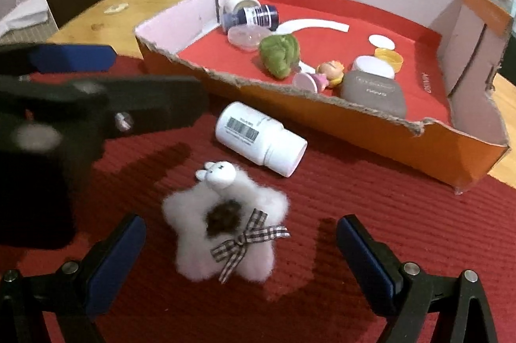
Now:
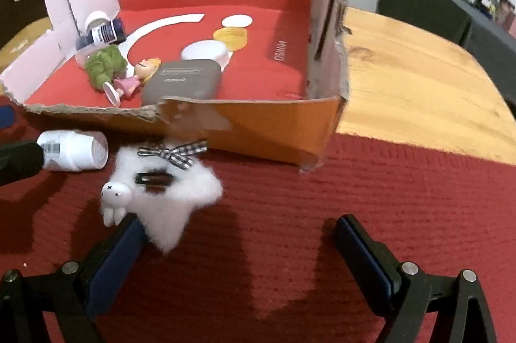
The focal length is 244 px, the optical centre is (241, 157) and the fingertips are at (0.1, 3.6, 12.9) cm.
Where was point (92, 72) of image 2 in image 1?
[272, 56]
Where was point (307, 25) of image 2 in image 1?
[437, 61]
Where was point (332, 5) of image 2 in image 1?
[474, 56]
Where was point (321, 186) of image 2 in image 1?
[465, 206]
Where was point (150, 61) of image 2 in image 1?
[337, 63]
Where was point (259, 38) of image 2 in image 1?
[407, 66]
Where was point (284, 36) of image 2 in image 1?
[424, 68]
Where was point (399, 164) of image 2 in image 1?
[502, 198]
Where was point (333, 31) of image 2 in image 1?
[482, 84]
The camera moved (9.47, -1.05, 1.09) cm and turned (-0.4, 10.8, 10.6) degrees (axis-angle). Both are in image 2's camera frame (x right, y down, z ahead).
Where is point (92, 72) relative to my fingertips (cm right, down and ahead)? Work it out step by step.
Same point in image 1: (272, 56)
Lens distortion: too large to triangulate
Estimated depth ≈ 15.6 cm
Right of the camera ≈ -11.6 cm
Down from the camera ≈ -6.7 cm
From the fingertips = (right, down, depth) - fingertips = (-11.6, -6.7, 15.6) - (0.1, 3.6, 12.9) = (-11.7, -10.3, 2.7) cm
Between the fingers? no
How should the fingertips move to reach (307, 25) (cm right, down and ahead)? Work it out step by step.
Same point in image 1: (437, 61)
Lens distortion: too large to triangulate
Estimated depth ≈ 22.8 cm
Right of the camera ≈ 7.1 cm
Down from the camera ≈ -14.3 cm
From the fingertips = (right, down, depth) - fingertips = (7.1, -14.3, 22.8) - (0.1, 3.6, 12.9) = (7.0, -17.9, 9.9) cm
Between the fingers? no
